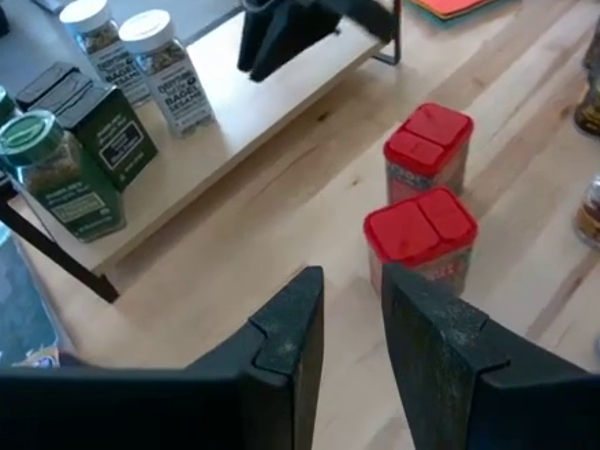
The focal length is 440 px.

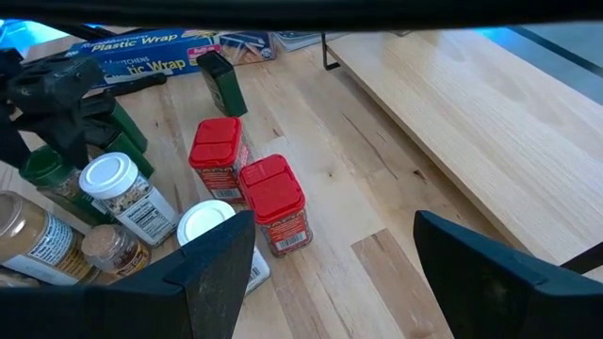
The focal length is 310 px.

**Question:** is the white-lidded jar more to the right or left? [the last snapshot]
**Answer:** Left

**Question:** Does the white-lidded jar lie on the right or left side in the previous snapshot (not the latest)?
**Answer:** Left

